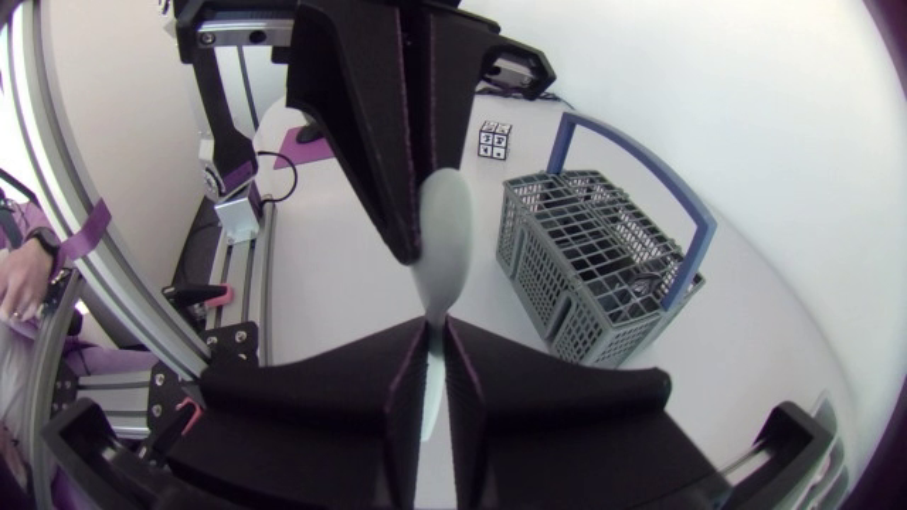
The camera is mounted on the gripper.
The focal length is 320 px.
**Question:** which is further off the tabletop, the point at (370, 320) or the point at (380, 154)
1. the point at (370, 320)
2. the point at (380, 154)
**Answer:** 2

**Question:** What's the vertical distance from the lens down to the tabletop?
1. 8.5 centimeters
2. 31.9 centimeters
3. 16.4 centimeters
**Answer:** 2

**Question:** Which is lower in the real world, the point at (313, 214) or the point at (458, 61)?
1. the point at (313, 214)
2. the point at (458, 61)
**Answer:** 1

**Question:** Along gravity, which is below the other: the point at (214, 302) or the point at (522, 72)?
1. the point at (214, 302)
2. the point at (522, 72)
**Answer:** 1

